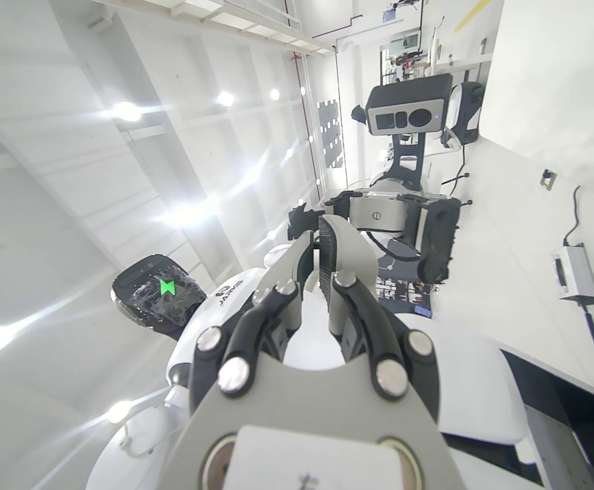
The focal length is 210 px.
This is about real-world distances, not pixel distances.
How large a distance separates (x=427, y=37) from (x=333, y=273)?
6.744m

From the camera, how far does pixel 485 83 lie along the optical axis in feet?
7.476

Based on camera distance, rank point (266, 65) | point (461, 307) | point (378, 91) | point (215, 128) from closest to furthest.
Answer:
point (378, 91), point (461, 307), point (215, 128), point (266, 65)

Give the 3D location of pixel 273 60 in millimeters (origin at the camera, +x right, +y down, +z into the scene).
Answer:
(-1060, -4273, 5231)

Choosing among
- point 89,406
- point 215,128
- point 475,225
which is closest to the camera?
point 475,225

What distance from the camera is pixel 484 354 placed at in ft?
1.146

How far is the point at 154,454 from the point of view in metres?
0.318

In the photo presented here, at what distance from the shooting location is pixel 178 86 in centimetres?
364.2

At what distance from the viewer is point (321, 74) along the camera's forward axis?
6.169m

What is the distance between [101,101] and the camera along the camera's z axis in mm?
2964

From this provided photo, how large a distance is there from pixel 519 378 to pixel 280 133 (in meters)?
6.101

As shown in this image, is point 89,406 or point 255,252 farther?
point 255,252

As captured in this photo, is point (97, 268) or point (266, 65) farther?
point (266, 65)

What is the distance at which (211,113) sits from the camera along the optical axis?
417.7 centimetres

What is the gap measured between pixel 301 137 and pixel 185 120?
337.7 cm

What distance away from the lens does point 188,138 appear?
378.7cm

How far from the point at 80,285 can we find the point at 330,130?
21.910 feet

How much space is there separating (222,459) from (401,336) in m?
0.058

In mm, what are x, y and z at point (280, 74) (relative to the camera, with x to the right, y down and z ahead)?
(-908, -4083, 5441)

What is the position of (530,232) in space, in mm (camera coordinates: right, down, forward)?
(1524, 21, 1463)

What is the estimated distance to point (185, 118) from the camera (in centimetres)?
379.5

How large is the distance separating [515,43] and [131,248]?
458.1 centimetres

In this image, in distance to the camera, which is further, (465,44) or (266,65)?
(266,65)
